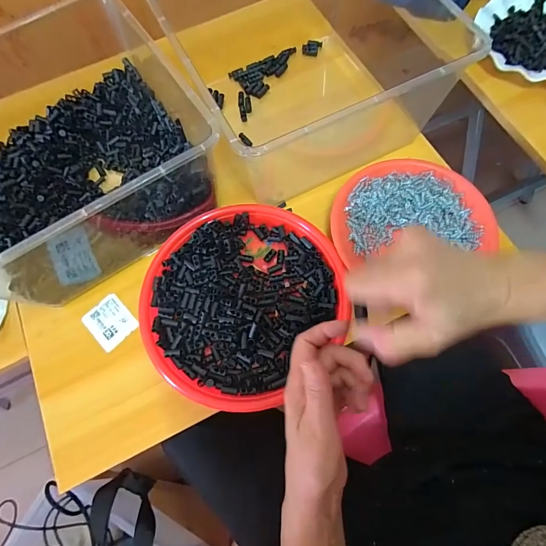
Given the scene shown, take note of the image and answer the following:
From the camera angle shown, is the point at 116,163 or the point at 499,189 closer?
the point at 116,163

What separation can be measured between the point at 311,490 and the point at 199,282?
0.816 feet

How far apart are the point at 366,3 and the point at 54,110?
51.2cm

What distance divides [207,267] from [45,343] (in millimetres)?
215

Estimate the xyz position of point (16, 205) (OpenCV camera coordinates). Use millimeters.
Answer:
(-319, -84, 417)

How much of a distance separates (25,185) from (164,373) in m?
0.310

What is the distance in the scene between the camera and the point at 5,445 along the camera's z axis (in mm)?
841

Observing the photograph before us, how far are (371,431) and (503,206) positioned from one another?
813mm

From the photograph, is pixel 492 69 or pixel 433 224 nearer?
pixel 433 224

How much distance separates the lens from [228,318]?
38.3 centimetres

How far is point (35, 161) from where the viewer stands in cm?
45.4

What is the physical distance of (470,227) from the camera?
41.6 centimetres

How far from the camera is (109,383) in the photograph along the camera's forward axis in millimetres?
395

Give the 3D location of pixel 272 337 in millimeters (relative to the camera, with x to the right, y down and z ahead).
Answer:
(0, 75, 389)

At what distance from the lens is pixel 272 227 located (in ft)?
1.436

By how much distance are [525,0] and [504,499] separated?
0.700 metres

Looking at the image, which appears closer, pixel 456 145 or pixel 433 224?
pixel 433 224

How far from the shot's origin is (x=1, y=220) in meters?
0.402

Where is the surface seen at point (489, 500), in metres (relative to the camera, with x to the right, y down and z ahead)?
(0.198, 0.208, 0.307)

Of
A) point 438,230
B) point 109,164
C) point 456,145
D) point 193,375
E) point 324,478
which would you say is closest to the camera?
point 324,478

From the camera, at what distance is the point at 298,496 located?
0.252 m

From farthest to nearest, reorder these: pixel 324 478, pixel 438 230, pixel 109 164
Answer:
pixel 109 164, pixel 438 230, pixel 324 478

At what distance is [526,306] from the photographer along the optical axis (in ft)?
0.744
